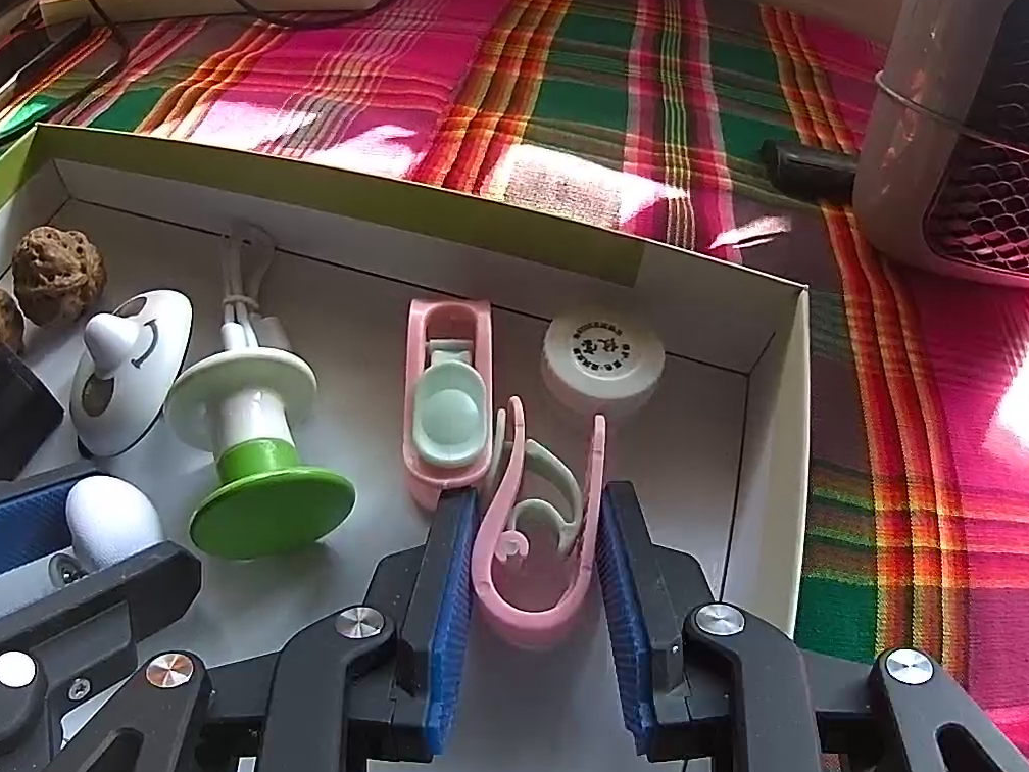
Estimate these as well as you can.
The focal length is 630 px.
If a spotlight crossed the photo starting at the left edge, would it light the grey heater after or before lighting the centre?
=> After
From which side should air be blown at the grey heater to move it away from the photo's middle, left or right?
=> Left
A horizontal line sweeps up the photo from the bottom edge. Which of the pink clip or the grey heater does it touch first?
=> The pink clip
